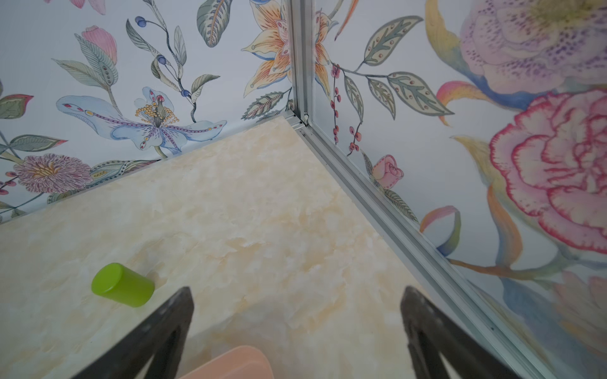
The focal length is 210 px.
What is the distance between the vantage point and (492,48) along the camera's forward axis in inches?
6.72

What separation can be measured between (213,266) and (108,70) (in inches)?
12.06

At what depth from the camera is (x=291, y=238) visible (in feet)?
0.946

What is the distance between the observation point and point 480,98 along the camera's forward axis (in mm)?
191

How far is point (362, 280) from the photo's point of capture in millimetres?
251

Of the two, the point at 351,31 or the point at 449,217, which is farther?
the point at 351,31

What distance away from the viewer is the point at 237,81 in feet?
1.339

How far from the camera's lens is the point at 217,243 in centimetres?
29.1

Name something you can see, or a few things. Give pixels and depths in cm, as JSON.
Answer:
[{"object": "green cylinder", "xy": [123, 285], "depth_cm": 21.9}]

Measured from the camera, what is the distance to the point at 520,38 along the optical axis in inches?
6.09

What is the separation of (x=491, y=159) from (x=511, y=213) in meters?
0.053

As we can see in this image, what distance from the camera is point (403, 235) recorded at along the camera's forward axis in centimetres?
31.8

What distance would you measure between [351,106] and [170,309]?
14.07 inches

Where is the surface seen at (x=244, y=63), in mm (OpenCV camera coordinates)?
(-96, -204, 394)

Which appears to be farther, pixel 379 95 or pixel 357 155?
pixel 357 155

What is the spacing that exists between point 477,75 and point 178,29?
15.11 inches

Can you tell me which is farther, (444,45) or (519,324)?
(519,324)

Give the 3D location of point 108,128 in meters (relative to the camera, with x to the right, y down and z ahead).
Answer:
(-0.314, -0.083, 0.354)
